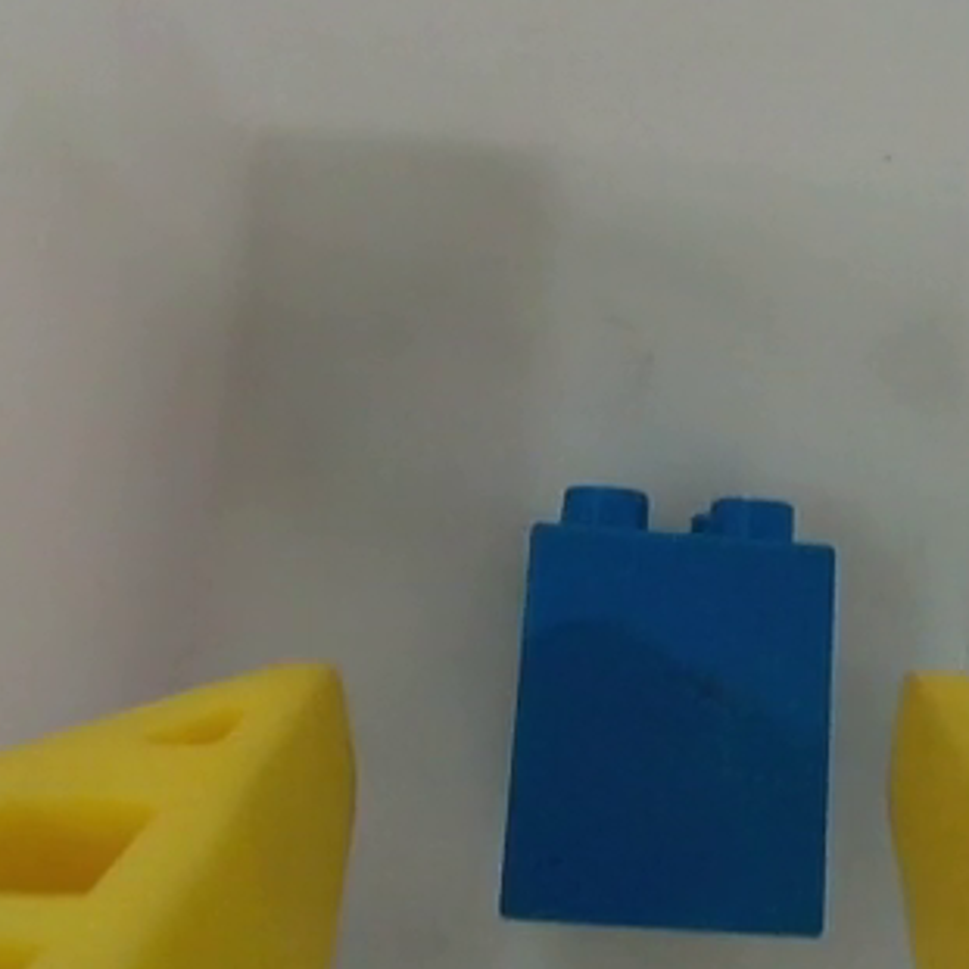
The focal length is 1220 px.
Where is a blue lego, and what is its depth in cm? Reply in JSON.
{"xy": [671, 715], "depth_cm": 12.0}
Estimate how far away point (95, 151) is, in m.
0.106
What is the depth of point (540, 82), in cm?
16.0
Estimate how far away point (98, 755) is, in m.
0.076
